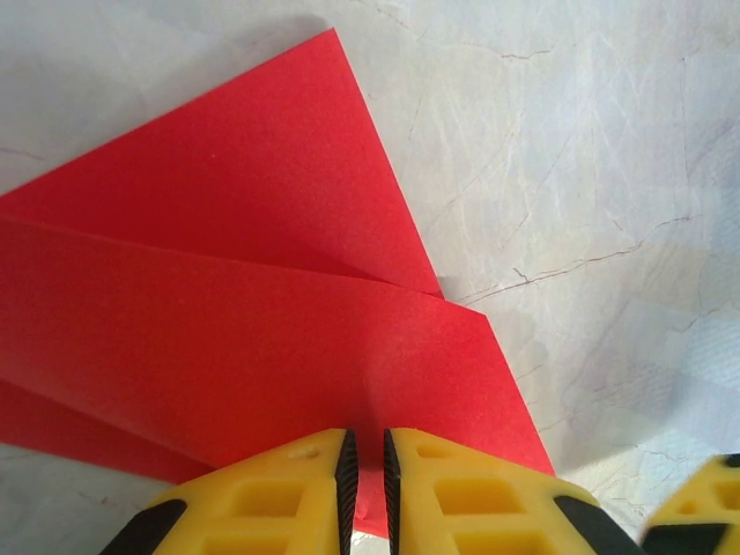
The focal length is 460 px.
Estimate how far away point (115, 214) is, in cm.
5.8
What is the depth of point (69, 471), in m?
0.064
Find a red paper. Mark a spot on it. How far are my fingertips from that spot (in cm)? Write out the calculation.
Where the fingertips would meet: pixel (367, 450), depth ≈ 9.3 cm
Red paper: pixel (220, 288), depth ≈ 6.8 cm
Forward = object depth - fingertip depth = 6.8 - 9.3 = -2.5 cm
Right of the fingertips ≈ -2.2 cm
Down from the fingertips ≈ -3.4 cm
Total distance = √(forward² + right² + down²) = √((-2.5)² + (-2.2)² + (-3.4)²) = 4.8 cm
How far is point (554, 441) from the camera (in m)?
0.146
